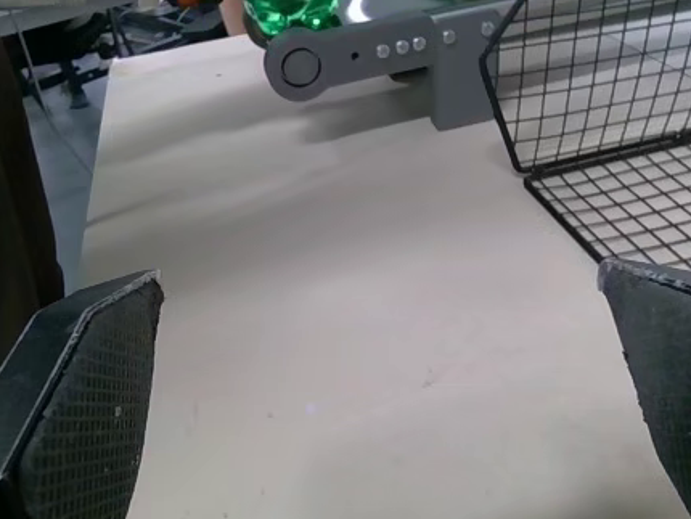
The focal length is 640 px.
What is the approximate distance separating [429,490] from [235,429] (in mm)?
71

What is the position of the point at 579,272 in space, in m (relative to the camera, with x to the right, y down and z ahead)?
(0.096, 0.005, 0.264)

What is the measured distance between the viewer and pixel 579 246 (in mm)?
279

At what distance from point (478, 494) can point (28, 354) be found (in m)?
0.151

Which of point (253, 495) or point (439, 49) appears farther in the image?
point (439, 49)

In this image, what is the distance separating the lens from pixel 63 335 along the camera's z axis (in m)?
0.071

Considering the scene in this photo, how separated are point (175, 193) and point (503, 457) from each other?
0.256 meters

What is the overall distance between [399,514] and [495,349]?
0.075m

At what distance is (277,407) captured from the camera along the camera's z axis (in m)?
0.226

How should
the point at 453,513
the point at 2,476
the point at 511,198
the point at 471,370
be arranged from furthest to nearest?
1. the point at 511,198
2. the point at 471,370
3. the point at 453,513
4. the point at 2,476

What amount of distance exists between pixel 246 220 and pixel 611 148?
0.196 m

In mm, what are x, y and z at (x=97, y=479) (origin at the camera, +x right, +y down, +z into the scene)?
(-28, 25, 71)

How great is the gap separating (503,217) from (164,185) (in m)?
0.206

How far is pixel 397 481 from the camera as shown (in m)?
0.194

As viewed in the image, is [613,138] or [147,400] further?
[613,138]

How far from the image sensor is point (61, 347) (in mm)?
68

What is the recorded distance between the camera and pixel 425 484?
0.628 ft

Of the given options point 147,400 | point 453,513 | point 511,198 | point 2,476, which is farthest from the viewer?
point 511,198

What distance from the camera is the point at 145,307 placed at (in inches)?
3.58

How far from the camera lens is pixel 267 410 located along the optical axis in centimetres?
22.5

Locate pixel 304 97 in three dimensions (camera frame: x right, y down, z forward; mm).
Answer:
(-23, -91, 356)

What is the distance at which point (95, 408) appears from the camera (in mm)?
71

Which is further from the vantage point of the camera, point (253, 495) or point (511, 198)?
point (511, 198)
